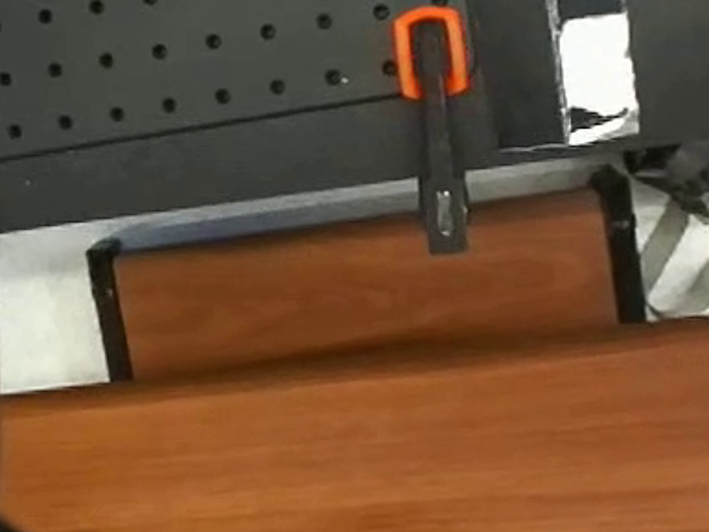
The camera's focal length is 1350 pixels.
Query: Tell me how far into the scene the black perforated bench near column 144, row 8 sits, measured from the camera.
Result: Approx. 0.62 meters
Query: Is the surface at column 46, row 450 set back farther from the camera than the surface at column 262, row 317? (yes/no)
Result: No
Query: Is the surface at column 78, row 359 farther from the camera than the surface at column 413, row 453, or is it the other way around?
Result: The surface at column 78, row 359
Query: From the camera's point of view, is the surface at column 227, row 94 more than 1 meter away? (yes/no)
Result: No
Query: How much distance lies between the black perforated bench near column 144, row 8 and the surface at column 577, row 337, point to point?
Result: Approx. 0.25 meters
